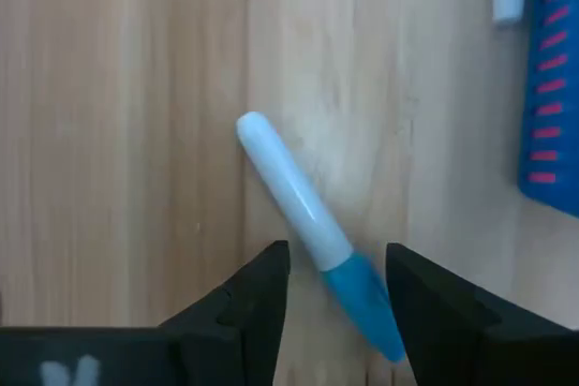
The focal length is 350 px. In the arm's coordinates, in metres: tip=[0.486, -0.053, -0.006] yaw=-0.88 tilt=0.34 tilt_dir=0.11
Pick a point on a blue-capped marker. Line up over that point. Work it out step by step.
Blue-capped marker: pixel (313, 232)
Spot straight below the gripper: (336, 253)
Offset right in the image: about -0.009 m
Offset up in the image: about 0.008 m
Image right, in the arm's axes = (cos(yaw), sin(yaw)) = (cos(-0.88), sin(-0.88)) = (0.637, -0.771)
Image up, in the arm's axes = (-sin(yaw), cos(yaw)) = (0.771, 0.637)
Move = offset right * image right + offset up * image up = -0.009 * (0.637, -0.771) + 0.008 * (0.771, 0.637) = (0.000, 0.012) m
Goal = tip + move = (0.486, -0.053) + (0.000, 0.012) = (0.486, -0.041) m
Distance to move = sqrt(0.000^2 + 0.012^2) = 0.012 m
Lined up already (within 0.02 m)? 0.012 < 0.02, so yes
